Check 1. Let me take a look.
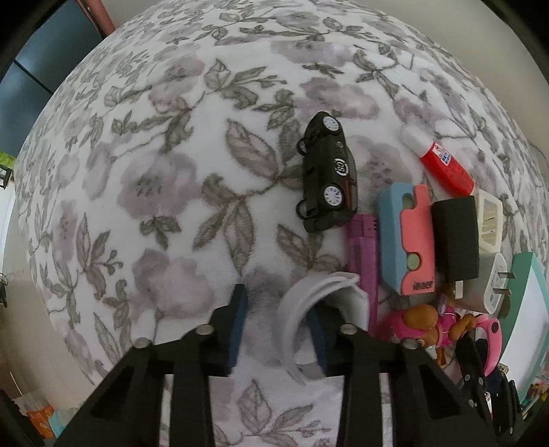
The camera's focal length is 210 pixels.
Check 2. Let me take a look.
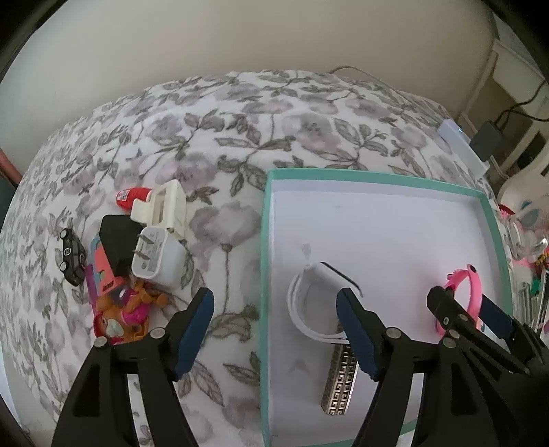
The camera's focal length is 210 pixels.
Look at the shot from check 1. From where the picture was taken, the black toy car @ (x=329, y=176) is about 102 mm away.
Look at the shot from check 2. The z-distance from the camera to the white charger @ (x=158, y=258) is 137 mm.
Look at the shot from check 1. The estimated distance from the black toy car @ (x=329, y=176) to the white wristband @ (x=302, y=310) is 67 mm.
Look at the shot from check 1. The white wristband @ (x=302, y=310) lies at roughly 89 mm from the camera.
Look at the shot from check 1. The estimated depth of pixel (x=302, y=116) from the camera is 140 mm.
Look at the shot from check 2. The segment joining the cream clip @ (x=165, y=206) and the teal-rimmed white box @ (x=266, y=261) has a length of 102 mm.
